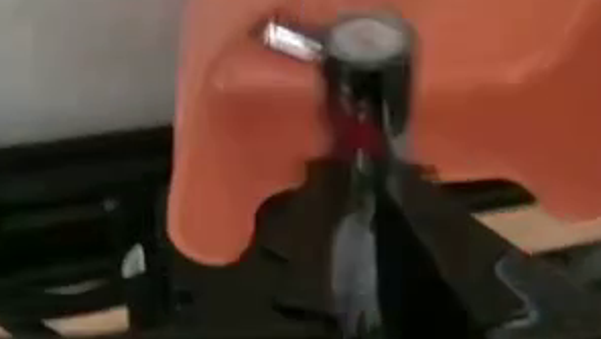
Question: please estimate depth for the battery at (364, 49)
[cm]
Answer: 9.2 centimetres

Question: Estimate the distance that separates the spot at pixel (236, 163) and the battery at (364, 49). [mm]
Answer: 113 millimetres

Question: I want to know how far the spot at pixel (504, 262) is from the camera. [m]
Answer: 0.074 metres

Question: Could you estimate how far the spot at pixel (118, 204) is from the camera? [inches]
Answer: 8.8 inches

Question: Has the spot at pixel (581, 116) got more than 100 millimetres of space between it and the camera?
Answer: yes

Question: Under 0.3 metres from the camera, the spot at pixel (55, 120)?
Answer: yes

